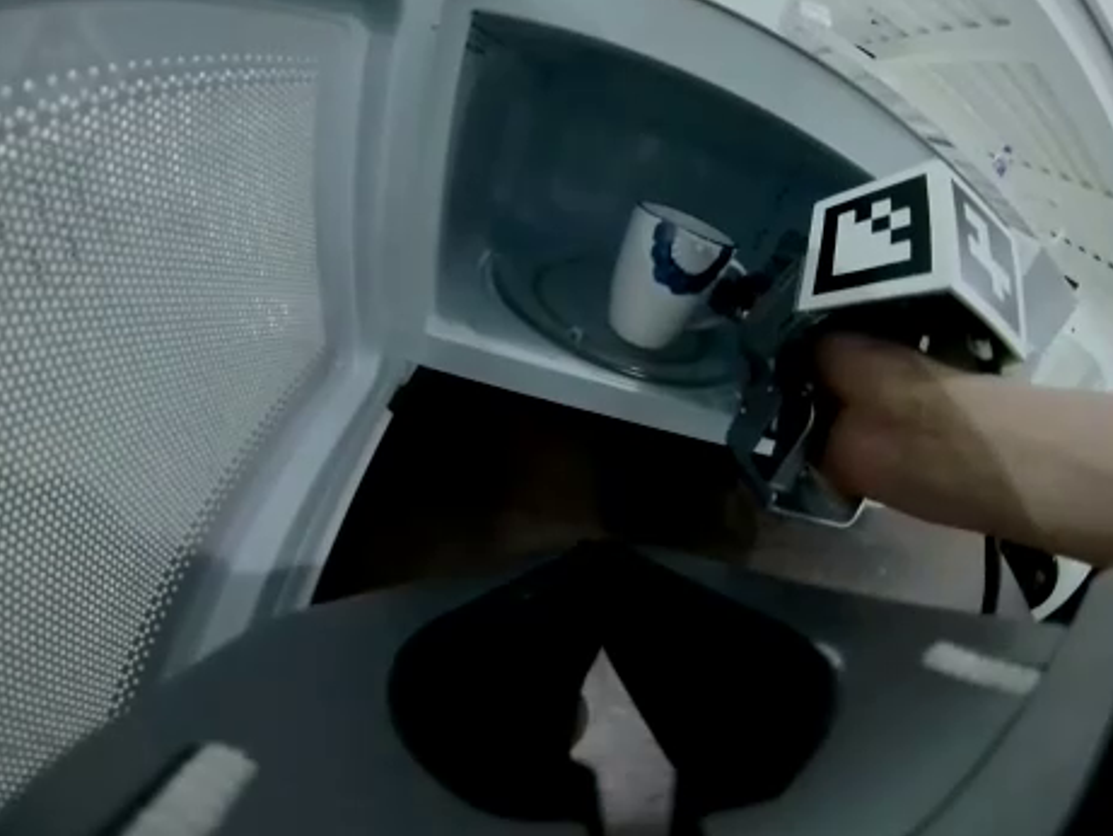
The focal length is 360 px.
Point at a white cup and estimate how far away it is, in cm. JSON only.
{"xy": [672, 257], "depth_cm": 20.8}
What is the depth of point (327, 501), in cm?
13.1
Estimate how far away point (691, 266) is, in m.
0.210
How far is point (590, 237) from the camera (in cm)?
41.3
